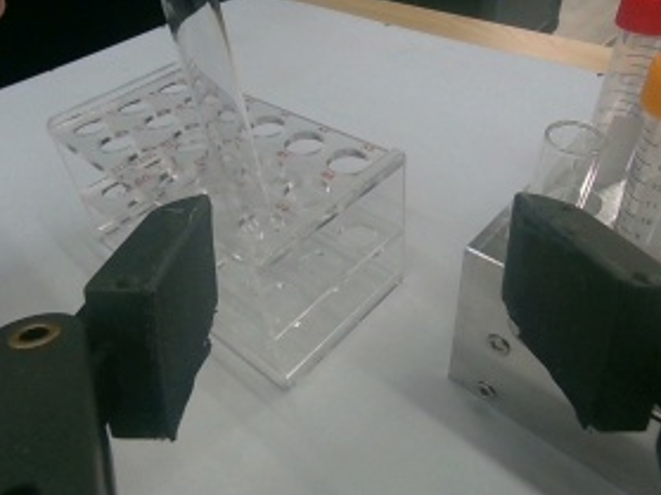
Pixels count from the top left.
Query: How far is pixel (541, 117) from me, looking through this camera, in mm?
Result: I'd estimate 350 mm.
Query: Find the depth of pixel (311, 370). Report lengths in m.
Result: Approximately 0.218 m.
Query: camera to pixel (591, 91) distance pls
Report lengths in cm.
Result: 37.1 cm from the camera.
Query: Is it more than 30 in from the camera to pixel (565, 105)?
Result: No
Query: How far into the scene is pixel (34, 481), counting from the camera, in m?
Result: Roughly 0.046 m.
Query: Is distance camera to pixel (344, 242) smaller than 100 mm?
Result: No
